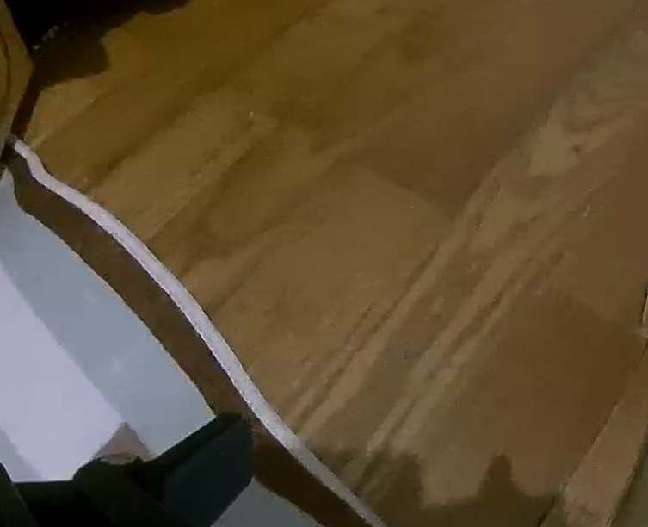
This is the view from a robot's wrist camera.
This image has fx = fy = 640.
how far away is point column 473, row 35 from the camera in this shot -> 471 mm.
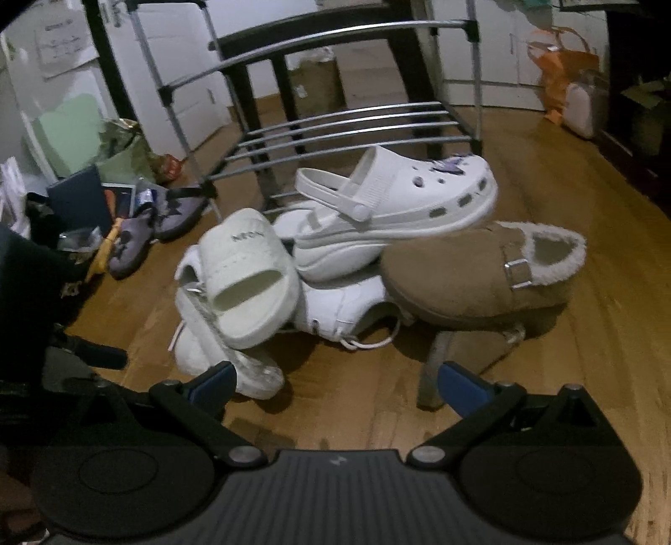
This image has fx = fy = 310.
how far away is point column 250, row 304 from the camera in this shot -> 356 mm.
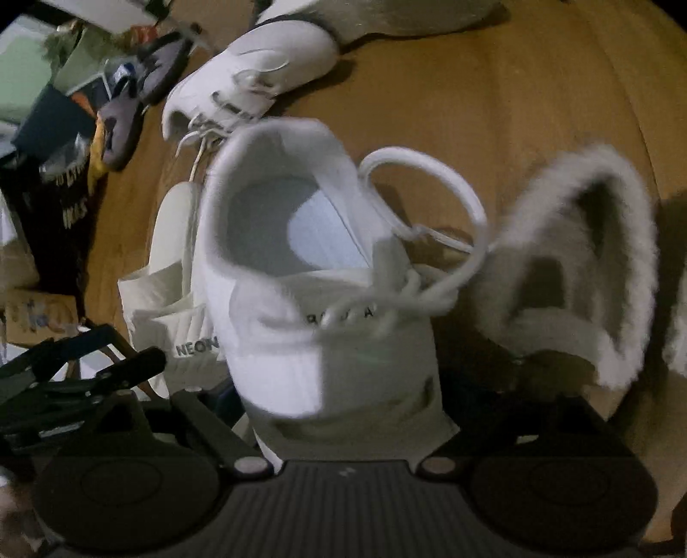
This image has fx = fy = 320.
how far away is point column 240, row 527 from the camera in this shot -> 40 mm.
